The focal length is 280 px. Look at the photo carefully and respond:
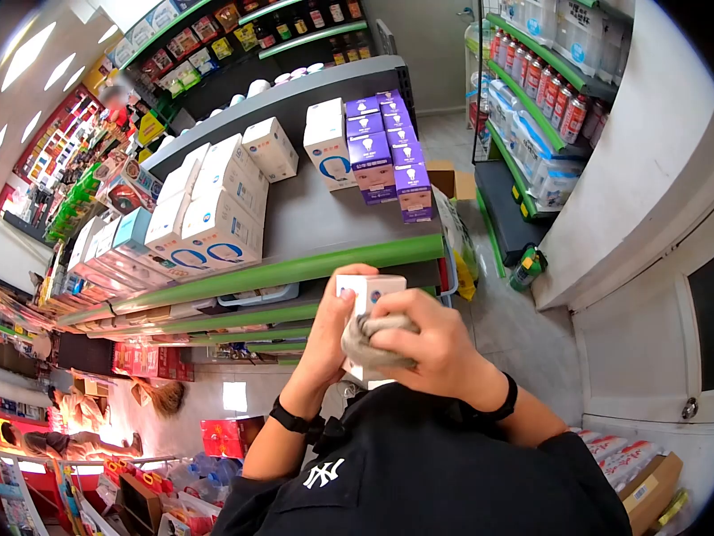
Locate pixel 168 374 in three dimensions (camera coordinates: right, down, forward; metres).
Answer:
(-1.545, 0.847, 1.738)

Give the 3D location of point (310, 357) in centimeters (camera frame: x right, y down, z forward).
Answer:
(-5.6, 10.7, 31.5)

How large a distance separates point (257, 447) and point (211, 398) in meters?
2.09

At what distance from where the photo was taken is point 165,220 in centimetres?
34.9

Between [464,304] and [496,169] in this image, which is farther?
[496,169]

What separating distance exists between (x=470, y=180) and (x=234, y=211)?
1629 mm

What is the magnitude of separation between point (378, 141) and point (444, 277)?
22.22 inches

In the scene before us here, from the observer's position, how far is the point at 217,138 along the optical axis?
46.9 cm

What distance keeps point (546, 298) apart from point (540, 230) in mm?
439

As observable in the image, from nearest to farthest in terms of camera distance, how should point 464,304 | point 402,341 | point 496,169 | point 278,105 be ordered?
1. point 402,341
2. point 278,105
3. point 464,304
4. point 496,169

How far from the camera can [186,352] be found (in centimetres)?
191.8

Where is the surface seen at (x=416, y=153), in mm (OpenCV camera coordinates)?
(84, -163, 362)

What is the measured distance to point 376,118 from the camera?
0.39 metres

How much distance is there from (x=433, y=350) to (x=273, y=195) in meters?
0.43

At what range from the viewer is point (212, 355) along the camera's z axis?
1679 mm

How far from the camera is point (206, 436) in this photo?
4.714ft

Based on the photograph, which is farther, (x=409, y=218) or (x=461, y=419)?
(x=409, y=218)

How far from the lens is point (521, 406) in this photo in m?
0.29

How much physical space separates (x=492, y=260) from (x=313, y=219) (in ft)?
5.31

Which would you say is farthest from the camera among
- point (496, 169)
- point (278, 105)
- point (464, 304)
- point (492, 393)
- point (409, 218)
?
point (496, 169)

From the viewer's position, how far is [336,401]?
63.00 inches

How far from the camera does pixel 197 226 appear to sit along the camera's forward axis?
348mm

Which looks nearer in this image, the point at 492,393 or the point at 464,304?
the point at 492,393
